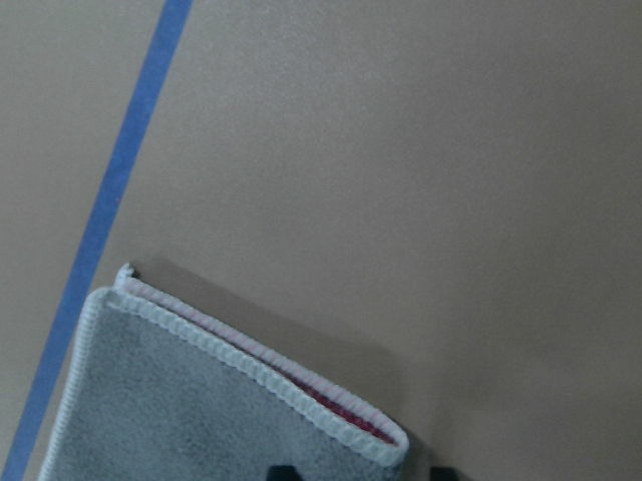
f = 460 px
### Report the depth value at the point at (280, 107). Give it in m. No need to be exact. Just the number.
0.16

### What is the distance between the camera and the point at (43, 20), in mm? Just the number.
177

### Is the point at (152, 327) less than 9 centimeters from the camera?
No.

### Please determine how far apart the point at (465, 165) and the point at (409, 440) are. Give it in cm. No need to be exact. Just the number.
9

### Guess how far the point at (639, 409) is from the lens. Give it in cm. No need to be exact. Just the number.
14

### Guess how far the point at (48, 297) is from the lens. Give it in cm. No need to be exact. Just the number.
19

